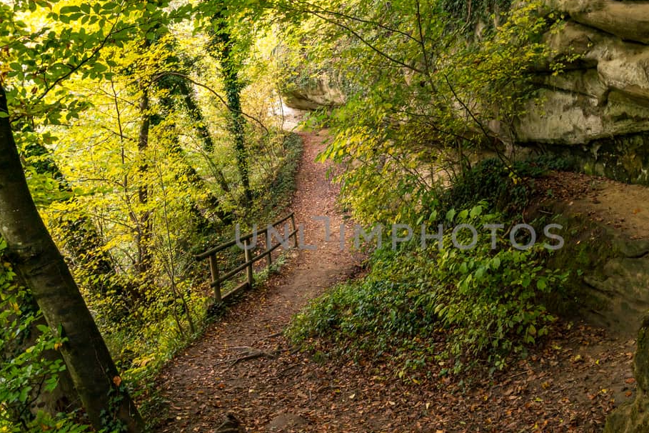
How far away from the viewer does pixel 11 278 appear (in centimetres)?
483

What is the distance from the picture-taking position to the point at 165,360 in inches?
379

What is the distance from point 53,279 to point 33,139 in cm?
209

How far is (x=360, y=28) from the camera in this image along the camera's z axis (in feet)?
25.8

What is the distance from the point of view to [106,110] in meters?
10.9

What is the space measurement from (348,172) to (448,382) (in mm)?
3676

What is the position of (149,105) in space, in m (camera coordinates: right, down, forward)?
(-3.69, -2.39, 11.62)

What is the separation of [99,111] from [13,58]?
5.87 m

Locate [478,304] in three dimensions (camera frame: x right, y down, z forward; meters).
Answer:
(2.09, 1.19, 6.42)

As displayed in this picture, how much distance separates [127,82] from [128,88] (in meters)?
0.40

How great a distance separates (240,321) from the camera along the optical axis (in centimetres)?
1130

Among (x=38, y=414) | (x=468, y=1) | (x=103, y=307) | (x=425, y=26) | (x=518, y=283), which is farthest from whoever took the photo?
(x=103, y=307)

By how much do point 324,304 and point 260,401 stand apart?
2768 millimetres

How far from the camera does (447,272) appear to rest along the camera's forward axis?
285 inches

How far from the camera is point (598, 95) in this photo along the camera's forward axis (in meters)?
7.07

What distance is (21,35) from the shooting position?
5.51 meters

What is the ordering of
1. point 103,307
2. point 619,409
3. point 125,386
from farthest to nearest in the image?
point 103,307, point 125,386, point 619,409

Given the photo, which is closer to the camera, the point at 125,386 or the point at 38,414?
the point at 38,414

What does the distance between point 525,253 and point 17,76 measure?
5.59 metres

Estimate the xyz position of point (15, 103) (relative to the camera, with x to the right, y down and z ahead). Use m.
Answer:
(-2.77, -1.01, 5.07)

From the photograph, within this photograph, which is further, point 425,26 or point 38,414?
point 425,26

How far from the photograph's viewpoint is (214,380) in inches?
319
